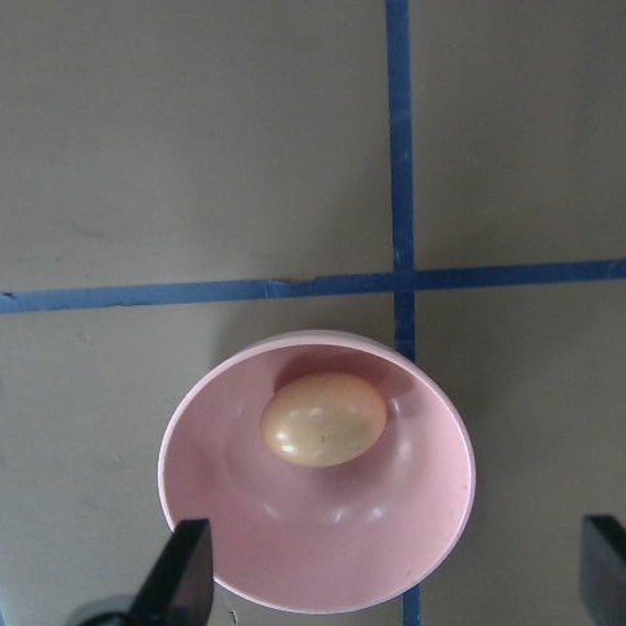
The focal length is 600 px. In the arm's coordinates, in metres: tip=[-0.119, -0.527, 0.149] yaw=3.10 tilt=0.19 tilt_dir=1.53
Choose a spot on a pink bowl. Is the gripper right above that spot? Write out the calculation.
Pink bowl: at (311, 540)
Spot straight below the gripper: (372, 367)
Gap right in the picture ≈ -0.030 m
Gap up in the picture ≈ -0.091 m
Picture right, in the arm's axes = (cos(yaw), sin(yaw)) = (cos(3.10), sin(3.10)) = (-0.999, 0.042)
Picture up, in the arm's axes = (-sin(yaw), cos(yaw)) = (-0.042, -0.999)
Move = gap right × picture right + gap up × picture up = -0.030 × (-0.999, 0.042) + (-0.091) × (-0.042, -0.999) = (0.034, 0.090) m
Target = tip + move = (-0.119, -0.527) + (0.034, 0.090) = (-0.085, -0.437) m
Distance to move = √(0.034² + 0.090²) = 0.096 m
Lined up (within 0.02 m)? 0.096 ≥ 0.02, so no
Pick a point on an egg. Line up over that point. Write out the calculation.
Egg: at (322, 420)
Spot straight below the gripper: (372, 367)
Gap right in the picture ≈ -0.022 m
Gap up in the picture ≈ -0.021 m
Picture right, in the arm's axes = (cos(yaw), sin(yaw)) = (cos(3.10), sin(3.10)) = (-0.999, 0.042)
Picture up, in the arm's axes = (-sin(yaw), cos(yaw)) = (-0.042, -0.999)
Move = gap right × picture right + gap up × picture up = -0.022 × (-0.999, 0.042) + (-0.021) × (-0.042, -0.999) = (0.023, 0.020) m
Target = tip + move = (-0.119, -0.527) + (0.023, 0.020) = (-0.096, -0.507) m
Distance to move = √(0.023² + 0.020²) = 0.030 m
Already lined up (within 0.02 m)? 0.030 ≥ 0.02, so no
